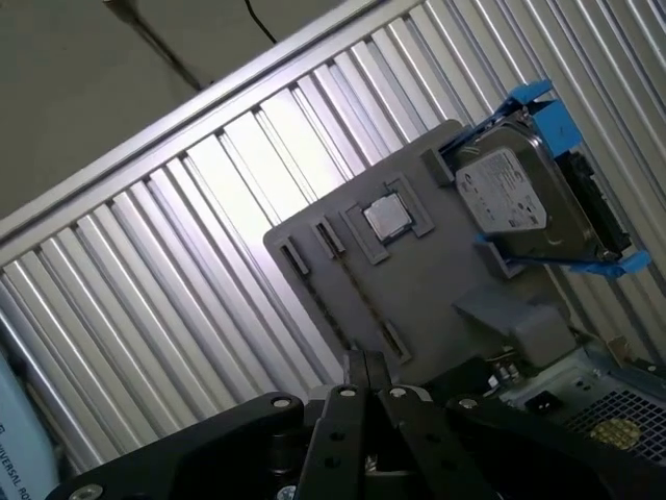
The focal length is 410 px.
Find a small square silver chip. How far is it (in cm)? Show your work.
Location: (387, 216)
Opposite edges: (378, 199), (397, 234)
Apparent span = sqrt((397 - 378)^2 + (234 - 199)^2) = 40 px
True span: about 3.4 cm
Depth = focal length * true span / apparent span = 410 * 3.4 / 40 = 34.9 cm
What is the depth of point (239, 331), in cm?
37.8
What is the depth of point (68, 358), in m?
0.378
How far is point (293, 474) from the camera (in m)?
0.109
